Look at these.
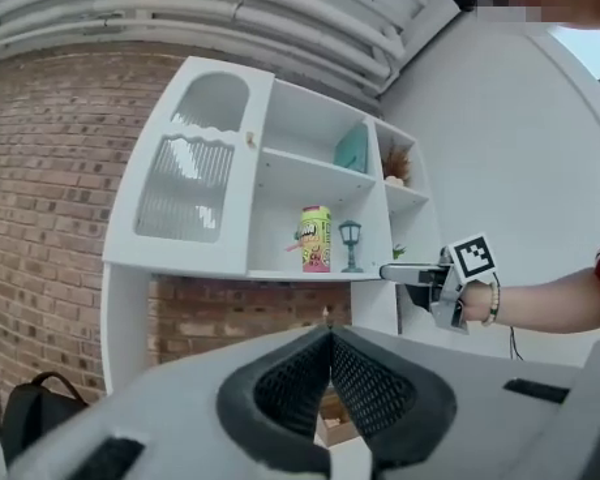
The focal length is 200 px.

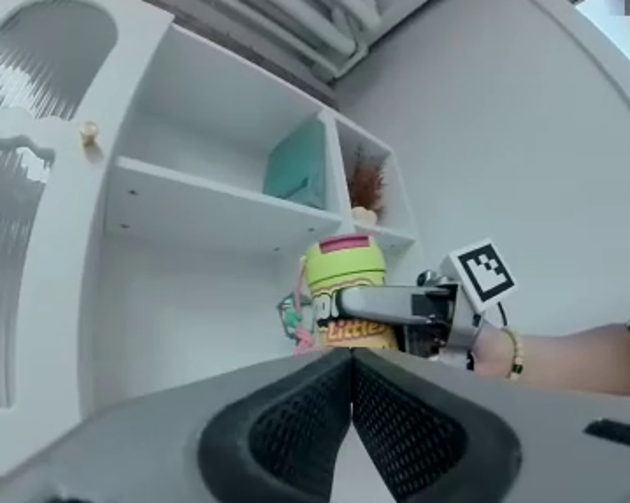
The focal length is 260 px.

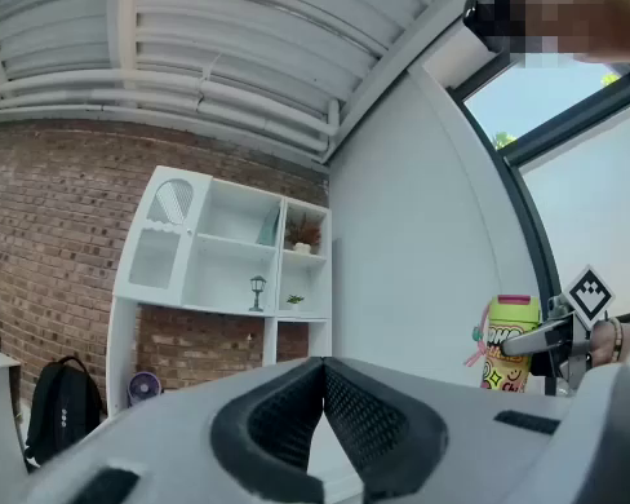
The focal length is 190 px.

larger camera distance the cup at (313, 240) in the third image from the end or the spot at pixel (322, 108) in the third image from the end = the spot at pixel (322, 108) in the third image from the end
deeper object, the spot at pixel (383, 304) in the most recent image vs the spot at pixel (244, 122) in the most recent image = the spot at pixel (244, 122) in the most recent image
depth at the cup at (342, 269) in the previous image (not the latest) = 24.0 centimetres
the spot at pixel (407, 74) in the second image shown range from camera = 99.3 centimetres
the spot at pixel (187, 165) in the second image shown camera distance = 57.2 centimetres
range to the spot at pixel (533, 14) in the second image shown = 55.8 centimetres
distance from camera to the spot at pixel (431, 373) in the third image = 59.1 centimetres
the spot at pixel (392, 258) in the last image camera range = 91.6 centimetres
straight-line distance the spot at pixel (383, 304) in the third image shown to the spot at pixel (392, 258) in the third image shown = 23.1 centimetres
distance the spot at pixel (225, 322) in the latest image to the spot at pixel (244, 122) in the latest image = 133.4 centimetres
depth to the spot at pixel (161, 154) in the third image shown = 113.5 centimetres
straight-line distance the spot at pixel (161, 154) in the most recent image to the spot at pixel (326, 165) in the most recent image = 139.1 centimetres
